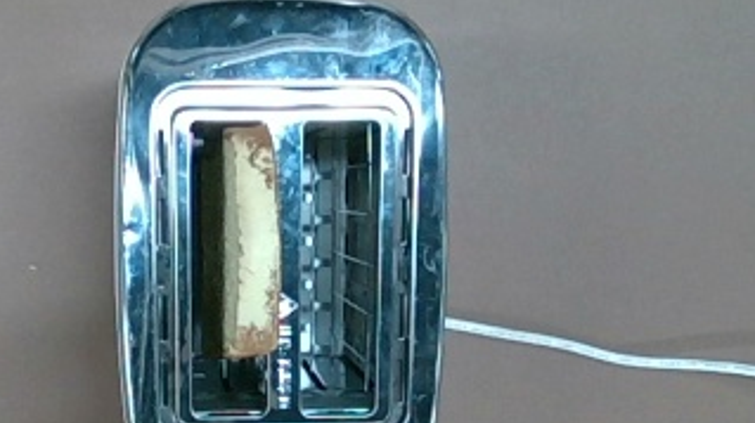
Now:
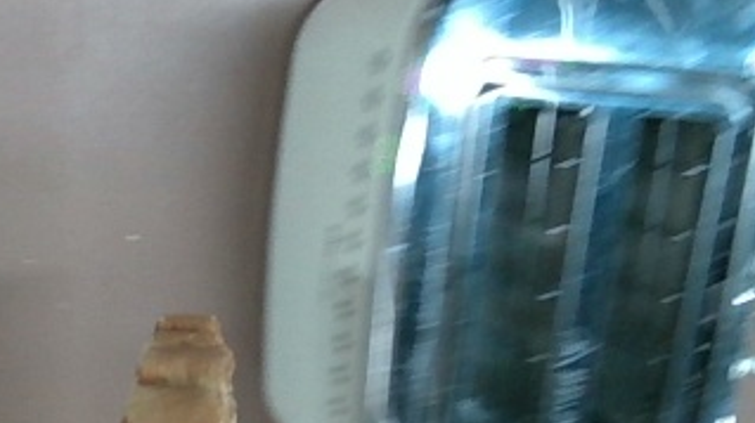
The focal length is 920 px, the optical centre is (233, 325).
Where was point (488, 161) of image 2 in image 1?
[192, 168]
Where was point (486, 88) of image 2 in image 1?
[178, 112]
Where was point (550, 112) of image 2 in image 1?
[235, 128]
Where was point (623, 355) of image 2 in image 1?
[361, 322]
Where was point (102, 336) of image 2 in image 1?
[15, 348]
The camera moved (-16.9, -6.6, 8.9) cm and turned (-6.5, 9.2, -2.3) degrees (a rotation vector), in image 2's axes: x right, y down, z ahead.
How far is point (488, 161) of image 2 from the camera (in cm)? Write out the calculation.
Match in image 1: (192, 168)
Lens distortion: small
Without the rotation = (192, 168) rotated by (6.5, -9.2, 2.3) degrees = (47, 49)
Disparity in x = 47 - 488 = -441 px
Pixels from centre = 47 - 233 = -186 px
Depth = (focal length · move right - pixels from centre · move ahead) / disparity = (920 · (-16.9) - (-186) · 8.9) / (-441) = (-15548 - (-1655.4)) / (-441) = -13892.6 / (-441) = 31.5 cm
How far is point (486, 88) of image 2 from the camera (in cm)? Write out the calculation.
Match in image 1: (178, 112)
Lens distortion: small
Without the rotation = (178, 112) rotated by (6.5, -9.2, 2.3) degrees = (34, -13)
Disparity in x = 34 - 486 = -452 px
Pixels from centre = 34 - 233 = -199 px
Depth = (focal length · move right - pixels from centre · move ahead) / disparity = (920 · (-16.9) - (-199) · 8.9) / (-452) = (-15548 - (-1771.1)) / (-452) = -13776.9 / (-452) = 30.5 cm
